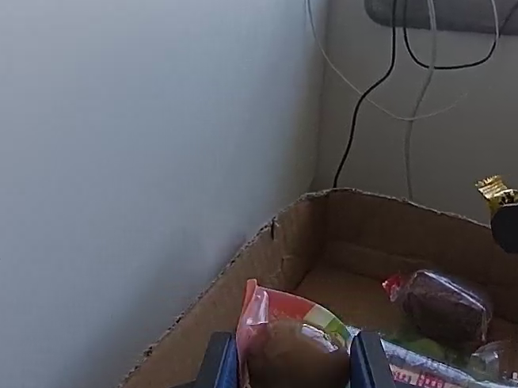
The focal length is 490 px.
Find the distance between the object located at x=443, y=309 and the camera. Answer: 268 mm.
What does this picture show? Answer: A gripper is over an open cardboard box holding several packaged items, beside a plain pale wall with cables hanging at the back.
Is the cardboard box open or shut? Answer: The cardboard box is open.
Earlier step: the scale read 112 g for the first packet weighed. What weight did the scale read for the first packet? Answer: The scale read 112 g.
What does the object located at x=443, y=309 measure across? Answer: 39 mm.
